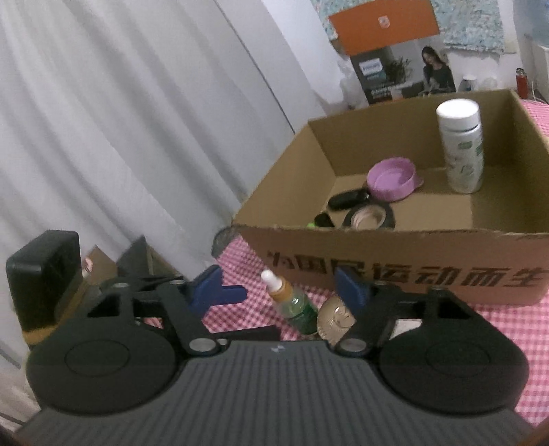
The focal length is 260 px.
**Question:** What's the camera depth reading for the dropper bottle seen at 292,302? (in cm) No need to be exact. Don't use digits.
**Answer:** twenty-two centimetres

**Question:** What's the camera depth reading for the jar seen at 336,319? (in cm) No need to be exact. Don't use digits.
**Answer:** twenty centimetres

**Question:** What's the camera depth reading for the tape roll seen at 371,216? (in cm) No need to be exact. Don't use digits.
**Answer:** thirty-two centimetres

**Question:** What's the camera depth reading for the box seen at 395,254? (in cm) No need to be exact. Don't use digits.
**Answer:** seventeen centimetres

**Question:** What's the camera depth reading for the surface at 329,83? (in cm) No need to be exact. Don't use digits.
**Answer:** one hundred forty-nine centimetres

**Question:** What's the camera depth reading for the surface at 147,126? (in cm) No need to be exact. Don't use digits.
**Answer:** one hundred five centimetres

